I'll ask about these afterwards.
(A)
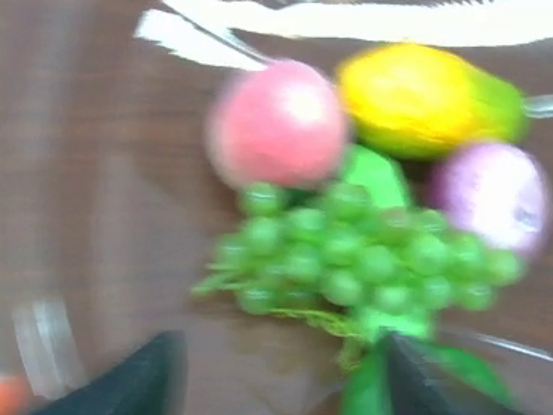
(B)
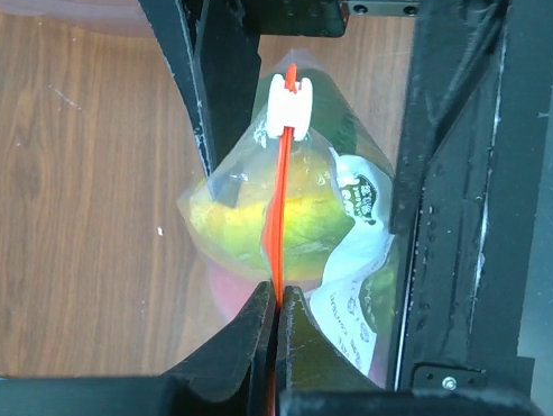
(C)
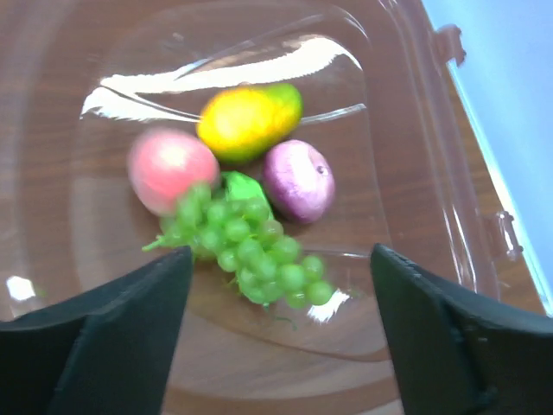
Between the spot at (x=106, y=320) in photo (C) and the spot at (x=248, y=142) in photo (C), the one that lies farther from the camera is the spot at (x=248, y=142) in photo (C).
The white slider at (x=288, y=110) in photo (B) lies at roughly 0.143 metres from the camera.
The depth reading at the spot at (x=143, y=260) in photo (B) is 0.445 metres.
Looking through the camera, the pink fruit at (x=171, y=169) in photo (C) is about 0.261 metres away.
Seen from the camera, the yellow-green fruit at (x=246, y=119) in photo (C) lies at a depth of 0.296 metres.
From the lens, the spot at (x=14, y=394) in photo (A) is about 0.304 metres away.
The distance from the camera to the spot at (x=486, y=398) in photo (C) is 0.068 metres.
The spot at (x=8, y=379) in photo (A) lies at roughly 0.307 metres from the camera.
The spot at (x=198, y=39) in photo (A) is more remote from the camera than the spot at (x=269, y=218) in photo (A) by 0.091 metres.
